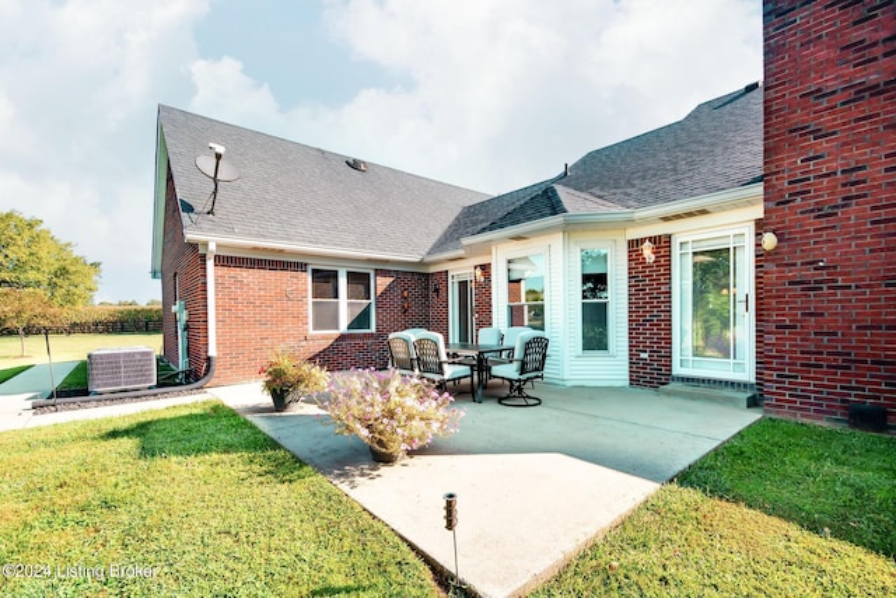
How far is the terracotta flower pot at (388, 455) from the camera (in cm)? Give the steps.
Endpoints: (368, 449), (406, 454)
True size ~ 35.5 cm
Size in pixels = sqrt((406 - 368)**2 + (454 - 449)**2) = 38 px
Focal length ~ 400 px
Distance from the camera = focal length * true size / size in pixels = 400 * 35.5 / 38 = 373.7 cm
